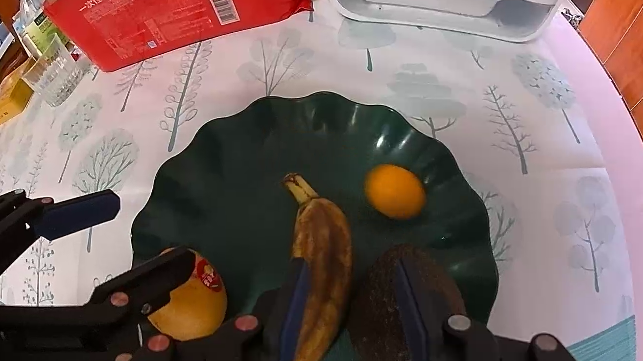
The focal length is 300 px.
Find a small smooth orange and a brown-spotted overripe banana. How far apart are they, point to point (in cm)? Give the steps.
Small smooth orange: pixel (394, 191), depth ≈ 17.0 cm
Brown-spotted overripe banana: pixel (323, 257), depth ≈ 15.1 cm
Offset across the image ≈ 5.2 cm
Depth offset = 17.0 - 15.1 = 1.9 cm
Straight-line distance = √(offset across the image² + depth offset²) = √(5.2² + 1.9²) = 5.5 cm
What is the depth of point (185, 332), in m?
0.131
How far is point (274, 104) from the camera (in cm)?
21.0
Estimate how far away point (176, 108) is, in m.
0.244
